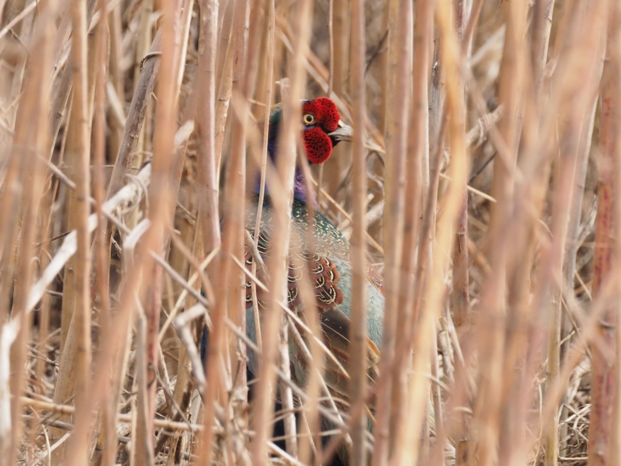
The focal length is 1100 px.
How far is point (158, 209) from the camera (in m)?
0.541
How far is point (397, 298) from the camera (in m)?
0.570
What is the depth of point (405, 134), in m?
0.571
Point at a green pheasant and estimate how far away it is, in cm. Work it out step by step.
Location: (318, 256)
Endpoints: (303, 102), (340, 397)
Size in pixels = √((340 - 303)² + (397 - 102)²) = 297 px
True size ≈ 24.0 cm
Distance from the camera = focal length × true size / size in pixels = 1100 × 24.0 / 297 = 88.9 cm
